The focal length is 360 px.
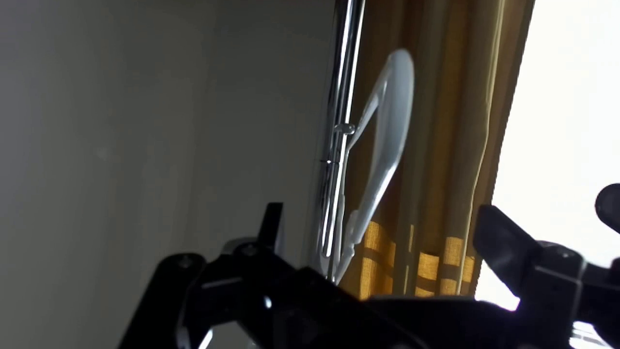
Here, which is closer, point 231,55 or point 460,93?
point 460,93

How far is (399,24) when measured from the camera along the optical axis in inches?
41.98

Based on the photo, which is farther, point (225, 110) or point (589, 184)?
point (225, 110)

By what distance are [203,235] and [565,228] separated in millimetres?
1239

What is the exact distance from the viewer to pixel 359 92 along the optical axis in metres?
1.118

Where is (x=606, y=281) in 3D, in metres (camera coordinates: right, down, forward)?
(0.091, 0.033, 0.110)

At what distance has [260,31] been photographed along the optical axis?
1355mm

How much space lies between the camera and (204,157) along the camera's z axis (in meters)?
1.422

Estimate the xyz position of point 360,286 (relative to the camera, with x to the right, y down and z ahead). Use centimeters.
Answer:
(14.5, 33.7, 108.0)

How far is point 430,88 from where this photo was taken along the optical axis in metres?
0.992

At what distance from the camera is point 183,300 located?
0.298 ft

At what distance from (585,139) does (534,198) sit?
0.205 meters

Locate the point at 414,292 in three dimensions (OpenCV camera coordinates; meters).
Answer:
(0.291, 0.333, 1.014)

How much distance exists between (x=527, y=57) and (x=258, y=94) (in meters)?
0.885

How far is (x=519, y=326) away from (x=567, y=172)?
1.161m

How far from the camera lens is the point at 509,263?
0.131 m

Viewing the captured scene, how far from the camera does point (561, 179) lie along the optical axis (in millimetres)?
1022

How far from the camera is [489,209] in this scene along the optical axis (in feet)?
0.471

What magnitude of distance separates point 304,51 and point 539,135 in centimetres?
80.5

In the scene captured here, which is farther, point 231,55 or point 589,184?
point 231,55

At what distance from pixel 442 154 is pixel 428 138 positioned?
0.213 ft
